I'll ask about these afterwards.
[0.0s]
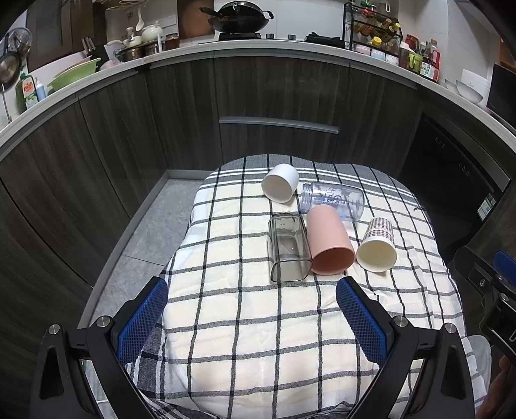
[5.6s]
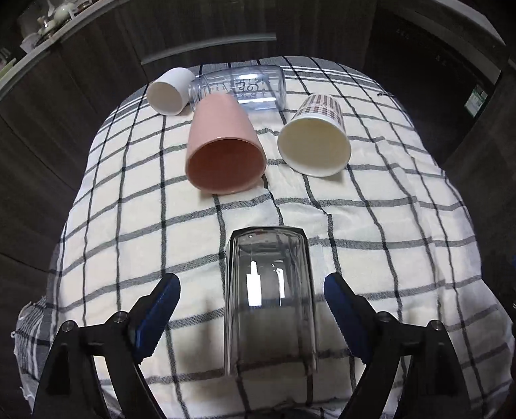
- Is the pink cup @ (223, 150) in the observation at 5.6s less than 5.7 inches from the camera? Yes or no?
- no
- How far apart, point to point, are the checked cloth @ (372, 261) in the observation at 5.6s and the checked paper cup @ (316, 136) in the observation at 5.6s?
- ~5 inches
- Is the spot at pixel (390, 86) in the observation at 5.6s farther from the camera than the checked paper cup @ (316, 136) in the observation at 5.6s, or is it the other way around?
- the spot at pixel (390, 86) in the observation at 5.6s
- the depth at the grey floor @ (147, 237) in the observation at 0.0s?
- ~38 inches
